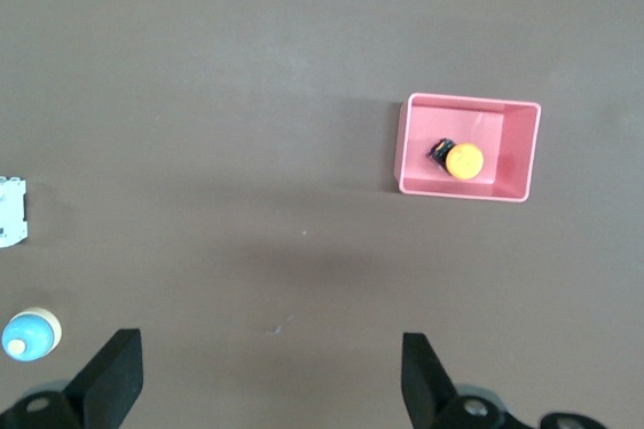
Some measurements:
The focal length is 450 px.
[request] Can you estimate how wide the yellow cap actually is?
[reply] 3.9 centimetres
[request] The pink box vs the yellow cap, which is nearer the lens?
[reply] Closer: the yellow cap
